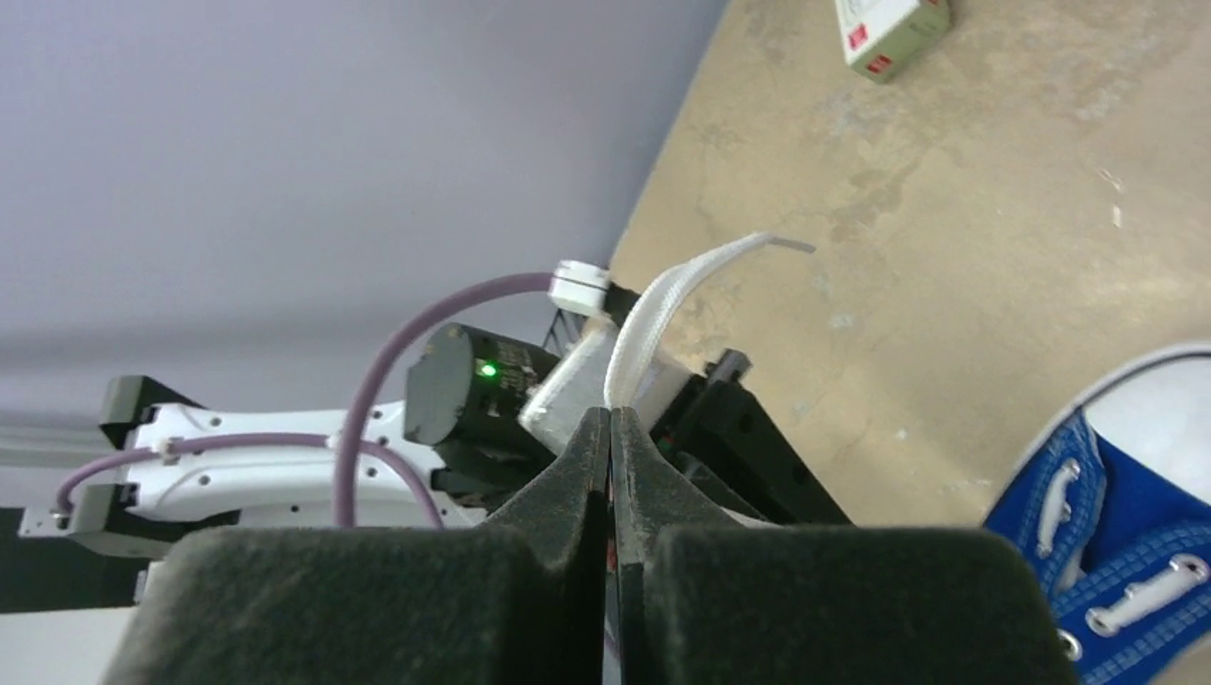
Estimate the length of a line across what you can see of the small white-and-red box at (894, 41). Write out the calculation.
True span ≈ 5.8 cm
Edges: (840, 41), (938, 41)
Apparent span = 938 - 840 = 98 px
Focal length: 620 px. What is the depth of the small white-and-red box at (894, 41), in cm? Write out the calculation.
Depth = focal length * true span / apparent span = 620 * 5.8 / 98 = 36.7 cm
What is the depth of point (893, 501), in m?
0.362
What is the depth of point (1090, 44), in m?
0.300
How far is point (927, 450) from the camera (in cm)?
34.7
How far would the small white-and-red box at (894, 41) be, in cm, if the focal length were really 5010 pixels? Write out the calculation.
Depth = focal length * true span / apparent span = 5010 * 5.8 / 98 = 296.5 cm
